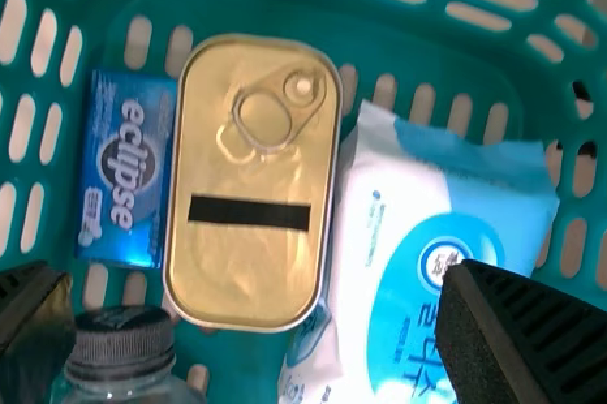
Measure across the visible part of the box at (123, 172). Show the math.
Actual size ~ 7.5 cm
Edges: (115, 262), (132, 74)
Apparent size = sqrt((132 - 115)**2 + (262 - 74)**2) = 189 px
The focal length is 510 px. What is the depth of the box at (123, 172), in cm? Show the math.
Distance = focal length * actual size / apparent size = 510 * 7.5 / 189 = 20.2 cm
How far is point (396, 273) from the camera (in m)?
0.185
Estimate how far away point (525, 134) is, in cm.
22.8
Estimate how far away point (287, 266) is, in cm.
18.4
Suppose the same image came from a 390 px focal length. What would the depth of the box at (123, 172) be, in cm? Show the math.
Distance = focal length * actual size / apparent size = 390 * 7.5 / 189 = 15.5 cm
